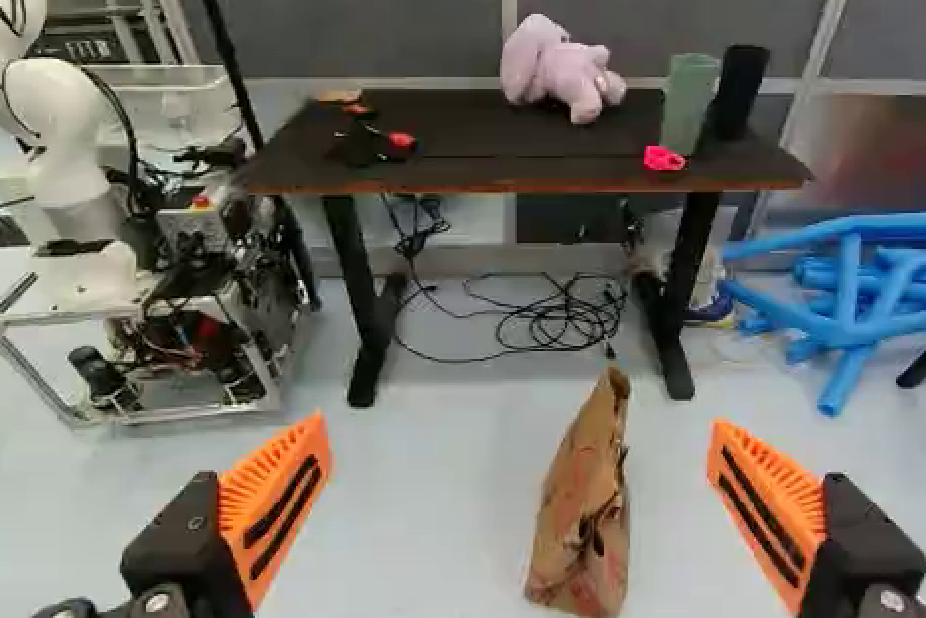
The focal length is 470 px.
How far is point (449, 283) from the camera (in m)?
1.74
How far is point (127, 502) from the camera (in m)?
1.08
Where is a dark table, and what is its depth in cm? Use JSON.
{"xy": [463, 135], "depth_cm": 104.4}
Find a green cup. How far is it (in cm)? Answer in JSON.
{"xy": [690, 101], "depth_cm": 88.3}
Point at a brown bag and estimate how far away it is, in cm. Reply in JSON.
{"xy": [583, 510], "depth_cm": 76.4}
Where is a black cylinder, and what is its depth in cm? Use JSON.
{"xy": [735, 91], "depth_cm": 97.5}
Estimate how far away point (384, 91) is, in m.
1.31
